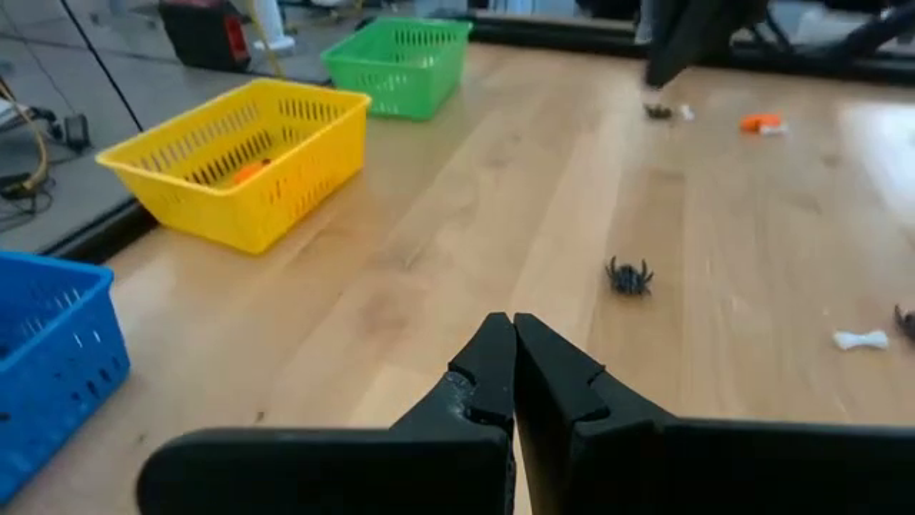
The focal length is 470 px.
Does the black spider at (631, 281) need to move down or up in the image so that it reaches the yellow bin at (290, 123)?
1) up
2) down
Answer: 1) up
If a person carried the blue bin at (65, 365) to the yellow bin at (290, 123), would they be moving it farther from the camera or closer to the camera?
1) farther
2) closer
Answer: 1) farther
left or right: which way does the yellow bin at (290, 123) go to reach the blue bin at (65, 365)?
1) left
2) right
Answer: 1) left
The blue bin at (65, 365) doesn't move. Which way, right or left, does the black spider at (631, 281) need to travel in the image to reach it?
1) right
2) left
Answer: 2) left
